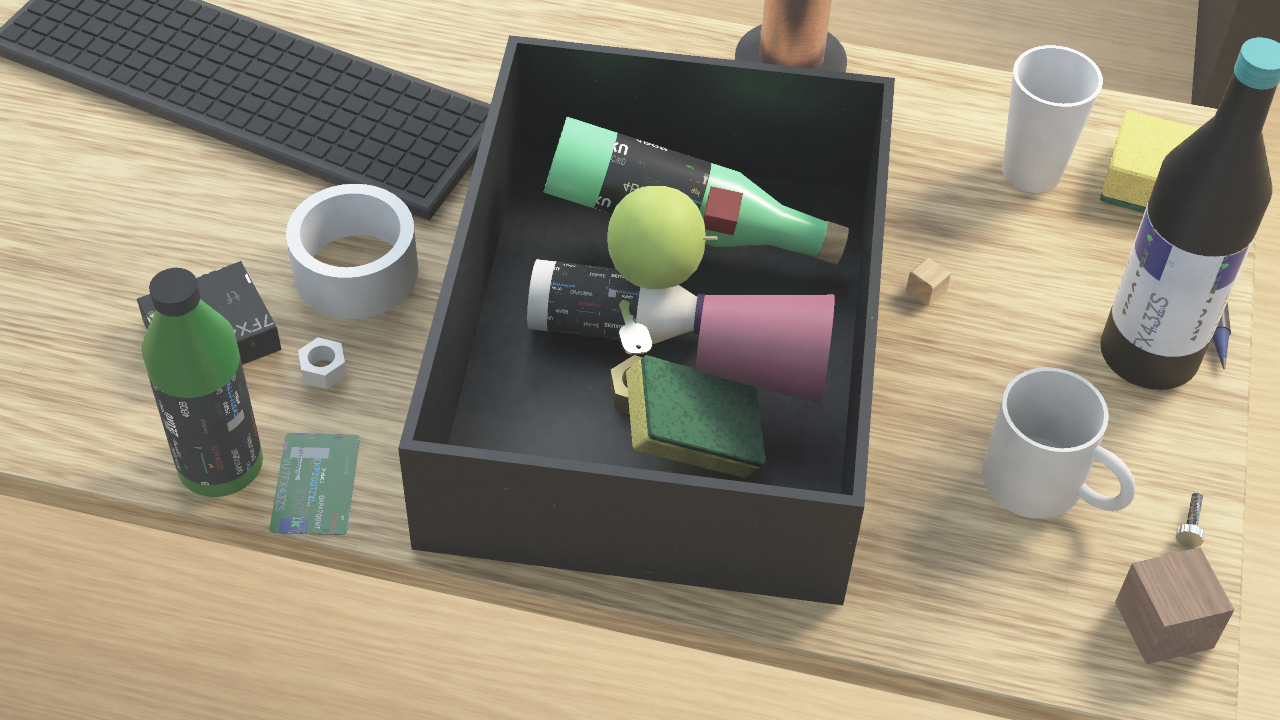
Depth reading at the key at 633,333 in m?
1.34 m
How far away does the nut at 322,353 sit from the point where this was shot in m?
1.37 m
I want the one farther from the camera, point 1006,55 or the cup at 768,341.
Point 1006,55
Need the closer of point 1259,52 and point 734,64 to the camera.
Point 1259,52
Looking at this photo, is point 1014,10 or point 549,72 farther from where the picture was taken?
Point 1014,10
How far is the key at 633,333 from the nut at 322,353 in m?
0.23 m
